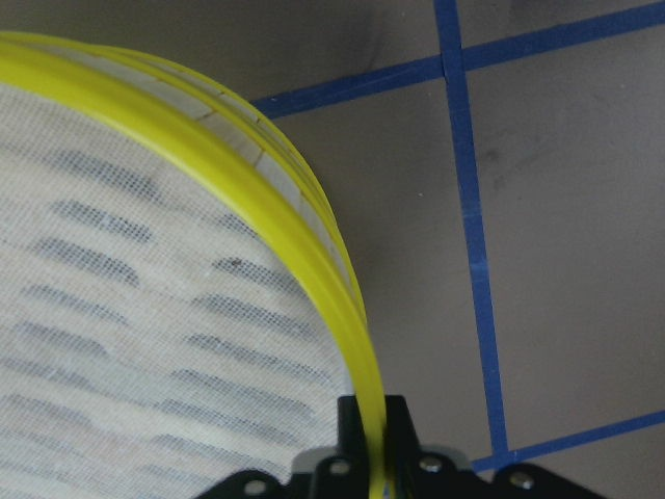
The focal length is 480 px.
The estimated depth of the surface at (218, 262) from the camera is 6 inches.
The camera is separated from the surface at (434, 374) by 11 inches.
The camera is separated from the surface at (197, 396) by 6 inches.
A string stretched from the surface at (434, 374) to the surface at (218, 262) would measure 7 inches.
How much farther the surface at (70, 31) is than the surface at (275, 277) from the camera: 2 inches.
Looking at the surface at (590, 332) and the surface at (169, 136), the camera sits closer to the surface at (169, 136).
